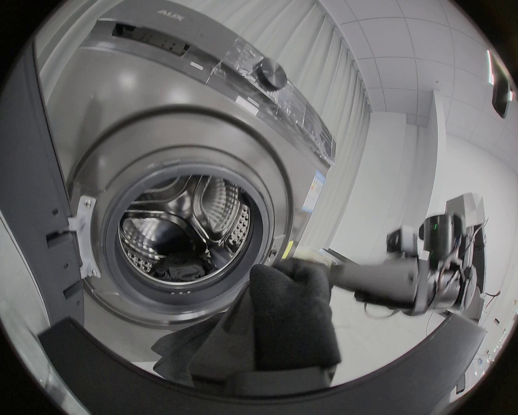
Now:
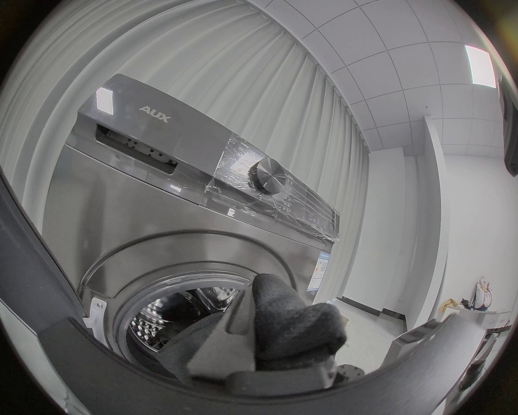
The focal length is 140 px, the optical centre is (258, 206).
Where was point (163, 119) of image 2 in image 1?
[178, 18]
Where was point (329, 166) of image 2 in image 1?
[328, 115]
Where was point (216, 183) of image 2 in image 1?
[222, 67]
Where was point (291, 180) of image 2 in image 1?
[292, 88]
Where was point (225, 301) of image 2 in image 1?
[220, 233]
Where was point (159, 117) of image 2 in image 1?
[175, 16]
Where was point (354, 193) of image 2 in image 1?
[351, 148]
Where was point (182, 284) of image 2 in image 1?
[180, 167]
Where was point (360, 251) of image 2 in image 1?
[349, 207]
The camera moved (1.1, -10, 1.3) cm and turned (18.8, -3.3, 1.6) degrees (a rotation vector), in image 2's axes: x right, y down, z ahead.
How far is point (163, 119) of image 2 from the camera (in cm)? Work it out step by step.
In image 1: (178, 18)
Lens distortion: too large to triangulate
Estimated depth ~ 13.7 cm
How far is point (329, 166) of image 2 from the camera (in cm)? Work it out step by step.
In image 1: (328, 115)
Lens distortion: too large to triangulate
Estimated depth ~ 130.9 cm
